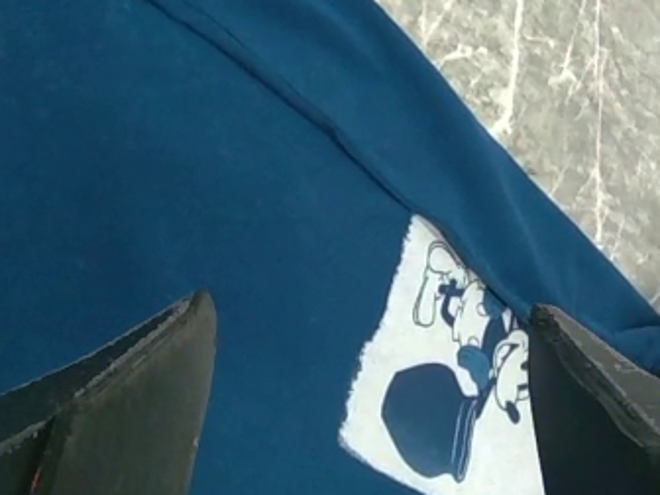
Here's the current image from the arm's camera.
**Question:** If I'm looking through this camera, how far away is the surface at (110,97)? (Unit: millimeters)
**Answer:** ~301 mm

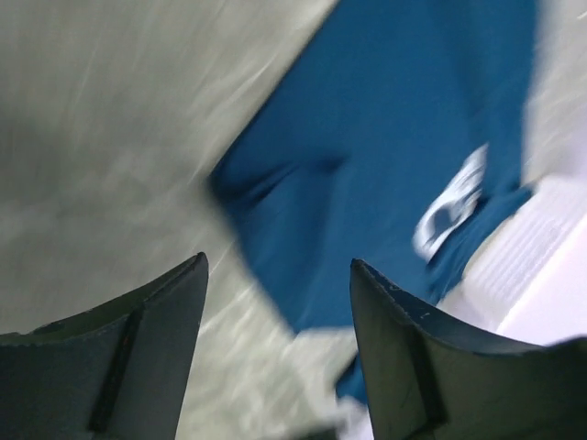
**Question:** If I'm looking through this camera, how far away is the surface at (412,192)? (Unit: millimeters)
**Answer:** ~319 mm

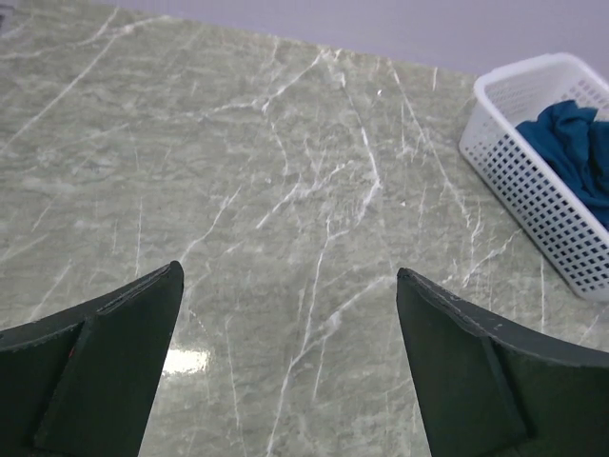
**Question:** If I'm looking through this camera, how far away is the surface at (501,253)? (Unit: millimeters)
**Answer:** ~491 mm

